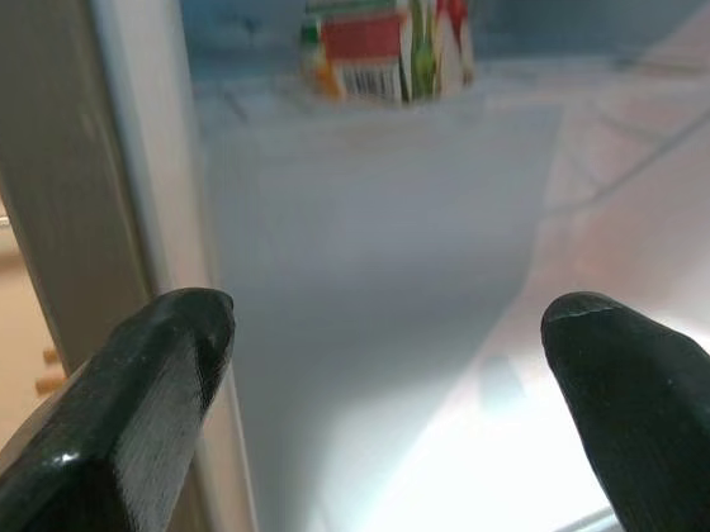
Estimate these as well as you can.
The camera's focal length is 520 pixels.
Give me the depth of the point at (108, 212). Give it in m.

Around 0.11 m.

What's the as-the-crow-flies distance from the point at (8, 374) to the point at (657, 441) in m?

Around 0.62 m.

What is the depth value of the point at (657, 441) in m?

Around 0.07 m.

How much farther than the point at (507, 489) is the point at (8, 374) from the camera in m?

Around 0.26 m.

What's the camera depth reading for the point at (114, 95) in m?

Around 0.10 m.

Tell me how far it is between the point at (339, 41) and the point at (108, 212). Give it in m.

Around 0.13 m.

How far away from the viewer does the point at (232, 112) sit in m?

Around 0.24 m.

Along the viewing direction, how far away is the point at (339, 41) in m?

Around 0.20 m.

